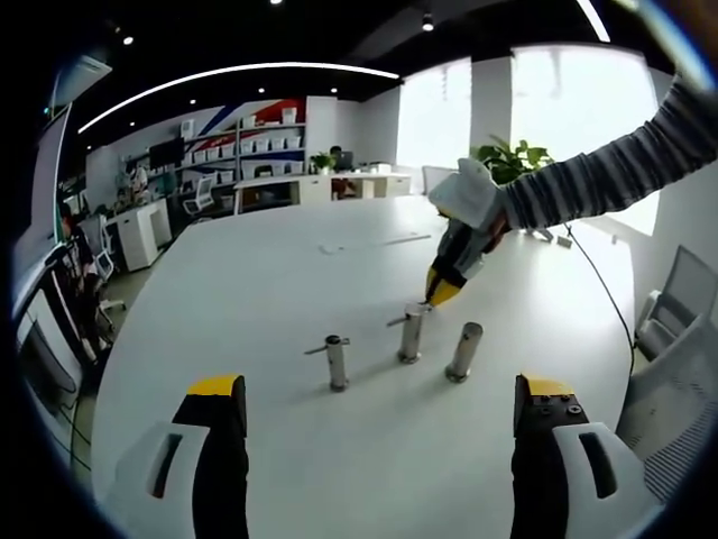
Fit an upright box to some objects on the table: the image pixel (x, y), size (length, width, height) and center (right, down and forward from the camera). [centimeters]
metal cylinder: [458, 370]; [2.2, 1.3, 6.4]; [10.0, 8.3, 20.1] cm
metal cylinder: [408, 353]; [1.9, 1.7, 6.5]; [5.3, 6.8, 22.9] cm

